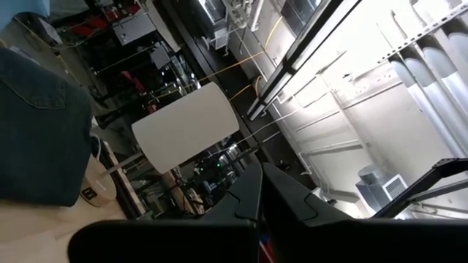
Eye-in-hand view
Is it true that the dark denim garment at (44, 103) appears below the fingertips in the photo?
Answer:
No
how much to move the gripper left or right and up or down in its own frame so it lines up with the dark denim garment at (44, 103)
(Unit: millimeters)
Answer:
Left by 330 millimeters, then down by 30 millimeters
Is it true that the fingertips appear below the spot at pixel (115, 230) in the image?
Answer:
No
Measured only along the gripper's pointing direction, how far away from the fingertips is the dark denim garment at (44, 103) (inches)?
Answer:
Approximately 11.3 inches
